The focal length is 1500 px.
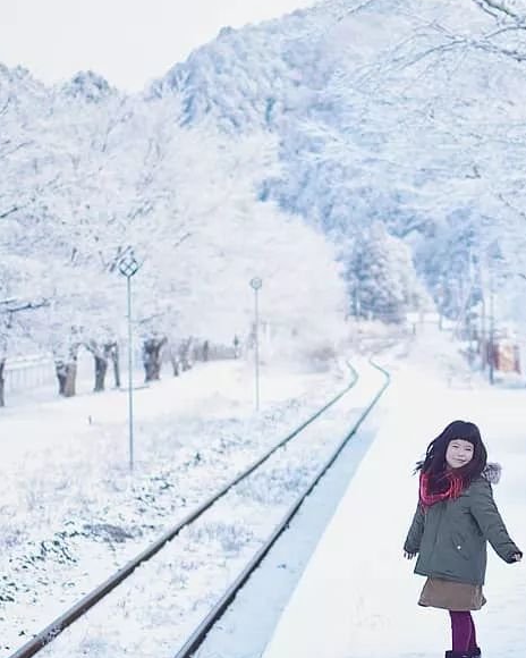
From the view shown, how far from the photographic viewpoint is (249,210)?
65.8m

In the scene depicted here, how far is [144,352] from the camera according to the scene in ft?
189

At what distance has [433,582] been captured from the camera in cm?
818

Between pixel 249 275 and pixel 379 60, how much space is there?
40272mm

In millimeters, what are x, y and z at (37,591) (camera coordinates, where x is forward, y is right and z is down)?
(12547, -1885, 2196)

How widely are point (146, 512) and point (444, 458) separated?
1028 centimetres

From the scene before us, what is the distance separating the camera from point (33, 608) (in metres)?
11.8

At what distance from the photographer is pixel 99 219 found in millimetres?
46344

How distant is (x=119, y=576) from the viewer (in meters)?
12.6

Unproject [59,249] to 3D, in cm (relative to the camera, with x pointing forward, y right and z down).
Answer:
(4378, -579, -224)

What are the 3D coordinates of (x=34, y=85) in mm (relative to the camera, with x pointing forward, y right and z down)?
(49815, -7291, -7733)

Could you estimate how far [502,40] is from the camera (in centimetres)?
2172

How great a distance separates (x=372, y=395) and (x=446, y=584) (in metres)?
38.4

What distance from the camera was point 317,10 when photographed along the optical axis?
861 inches

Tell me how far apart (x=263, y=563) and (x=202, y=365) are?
211ft

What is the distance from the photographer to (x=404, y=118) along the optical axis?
22865 mm
